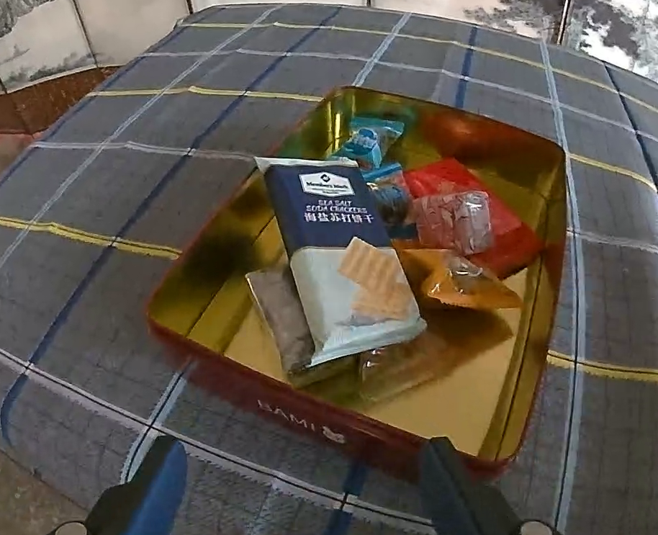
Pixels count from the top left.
Tell me by how much the counter at 88,187 is farther from the camera than the cracker pack at 340,245. Report lengths in cm. -> 12.8
How far off is the surface at 8,309 from whoever took this picture? Report lengths in cm. -> 26.1
distance camera the surface at 386,135
Report lengths in cm. -> 32.4
